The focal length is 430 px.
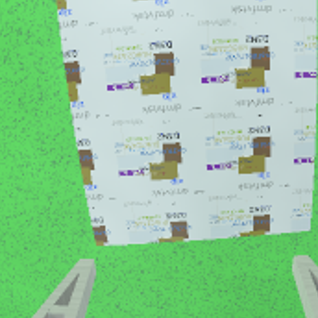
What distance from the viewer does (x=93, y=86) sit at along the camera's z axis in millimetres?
356

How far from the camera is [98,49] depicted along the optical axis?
1.129 ft

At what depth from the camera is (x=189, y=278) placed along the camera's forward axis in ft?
1.41

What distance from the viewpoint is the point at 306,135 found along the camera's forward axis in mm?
364
